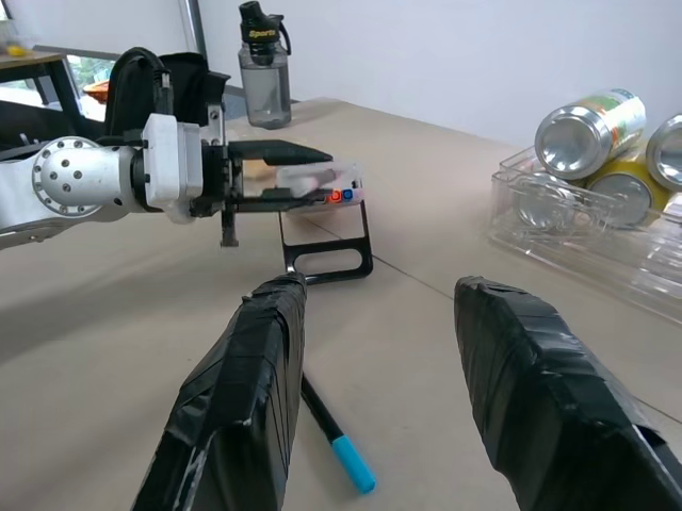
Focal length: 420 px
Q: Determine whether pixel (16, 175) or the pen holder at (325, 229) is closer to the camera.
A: Pixel (16, 175) is closer to the camera.
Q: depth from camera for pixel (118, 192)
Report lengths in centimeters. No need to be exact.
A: 29 centimeters.
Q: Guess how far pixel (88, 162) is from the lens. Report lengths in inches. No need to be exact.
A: It's about 11 inches away.
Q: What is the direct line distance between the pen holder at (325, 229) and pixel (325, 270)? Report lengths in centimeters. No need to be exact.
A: It's about 8 centimeters.
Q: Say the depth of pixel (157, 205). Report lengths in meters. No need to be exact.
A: Around 0.27 meters.
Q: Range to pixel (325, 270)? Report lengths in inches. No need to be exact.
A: 15 inches, roughly.
